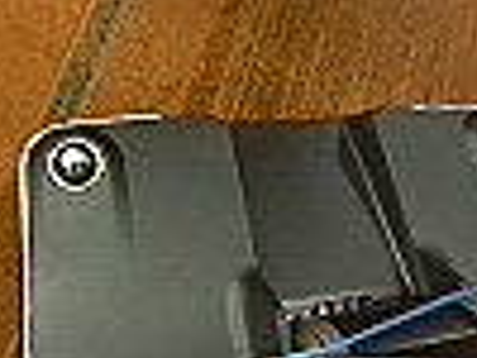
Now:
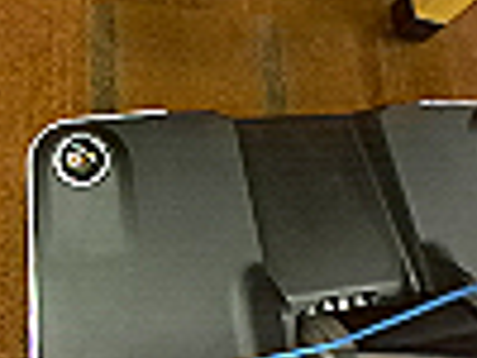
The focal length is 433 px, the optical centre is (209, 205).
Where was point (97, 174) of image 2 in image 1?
moved
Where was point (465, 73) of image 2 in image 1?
out of view
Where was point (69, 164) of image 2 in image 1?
moved
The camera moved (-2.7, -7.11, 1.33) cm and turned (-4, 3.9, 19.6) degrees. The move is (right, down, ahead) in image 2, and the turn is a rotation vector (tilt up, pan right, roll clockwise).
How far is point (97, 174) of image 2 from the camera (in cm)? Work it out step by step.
Same point in image 1: it moved, so can't triangulate
Depth by eye ≈ 43.9 cm
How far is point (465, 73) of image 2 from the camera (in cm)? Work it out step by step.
Same point in image 1: out of view, so can't triangulate
Depth by eye ≈ 95.8 cm
